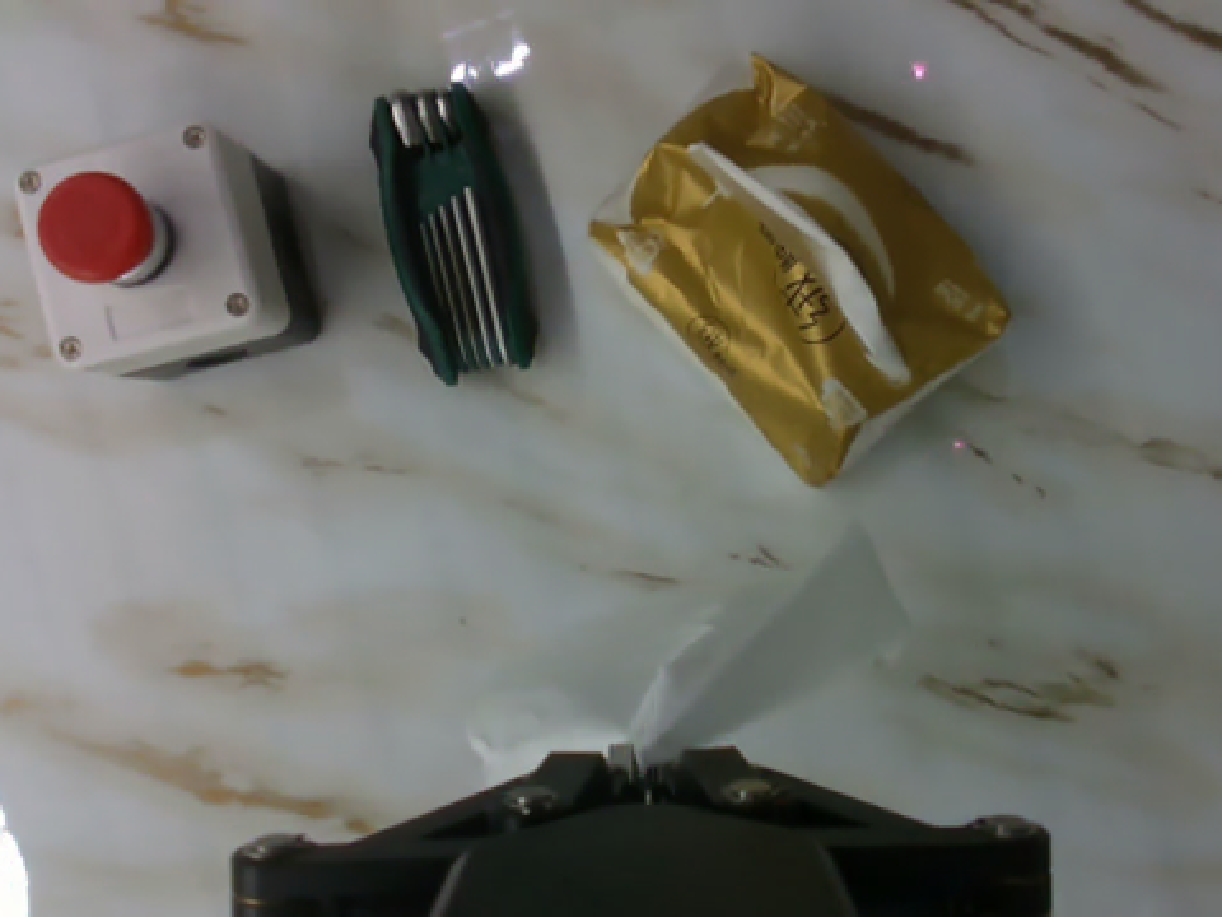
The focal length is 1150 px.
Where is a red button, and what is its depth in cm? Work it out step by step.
Pixel: (143, 243)
Edge pixels: (54, 187), (135, 268)
Size in pixels = √((135 − 54)² + (268 − 187)²) = 115 px
True size ≈ 3.5 cm
Distance from the camera = focal length × true size / size in pixels = 1150 × 3.5 / 115 = 35.0 cm
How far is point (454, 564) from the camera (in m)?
0.447
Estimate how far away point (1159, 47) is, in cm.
44.2
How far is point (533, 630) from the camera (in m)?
0.446
